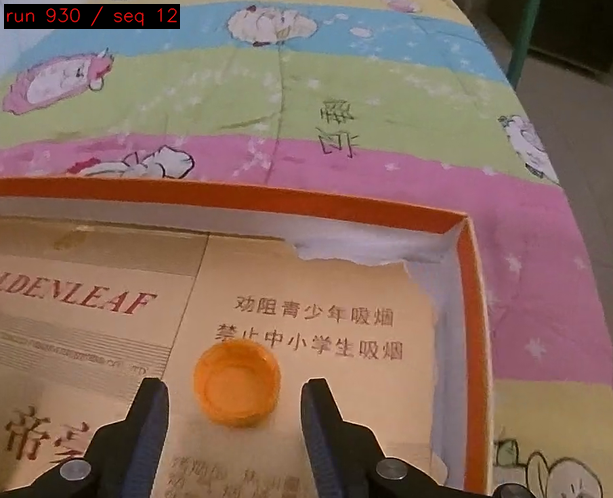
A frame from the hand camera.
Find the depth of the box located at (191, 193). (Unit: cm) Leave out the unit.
17.4
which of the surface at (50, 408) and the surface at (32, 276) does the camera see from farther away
surface at (32, 276)
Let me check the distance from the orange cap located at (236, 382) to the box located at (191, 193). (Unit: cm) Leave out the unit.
8.3
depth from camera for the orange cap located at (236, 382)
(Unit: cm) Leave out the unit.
14.1
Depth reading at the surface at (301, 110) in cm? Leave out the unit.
26.1
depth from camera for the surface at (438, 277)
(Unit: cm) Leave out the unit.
17.5
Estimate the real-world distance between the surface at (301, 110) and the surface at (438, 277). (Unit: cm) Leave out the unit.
14.5
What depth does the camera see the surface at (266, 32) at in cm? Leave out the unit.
34.0
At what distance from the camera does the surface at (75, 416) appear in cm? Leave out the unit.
13.1
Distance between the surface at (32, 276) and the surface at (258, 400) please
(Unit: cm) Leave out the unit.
12.8
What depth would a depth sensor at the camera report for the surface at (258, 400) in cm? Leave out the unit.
13.7
